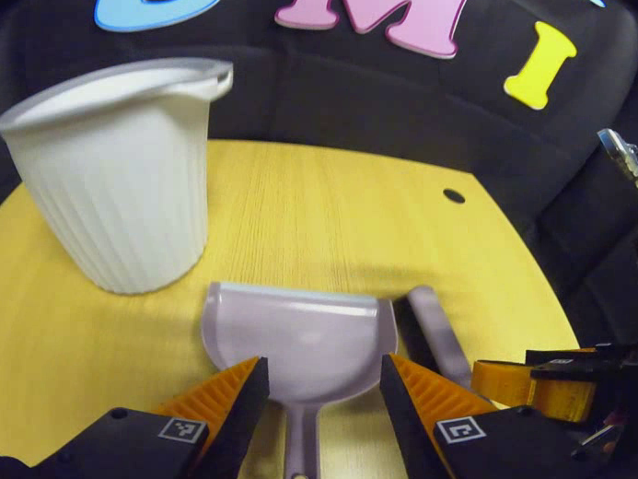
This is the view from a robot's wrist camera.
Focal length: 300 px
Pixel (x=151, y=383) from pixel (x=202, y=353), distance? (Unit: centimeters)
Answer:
About 5.0 cm
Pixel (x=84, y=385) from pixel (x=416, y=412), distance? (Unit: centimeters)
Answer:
About 23.5 cm
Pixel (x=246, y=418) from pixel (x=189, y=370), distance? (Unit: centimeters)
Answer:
About 10.5 cm
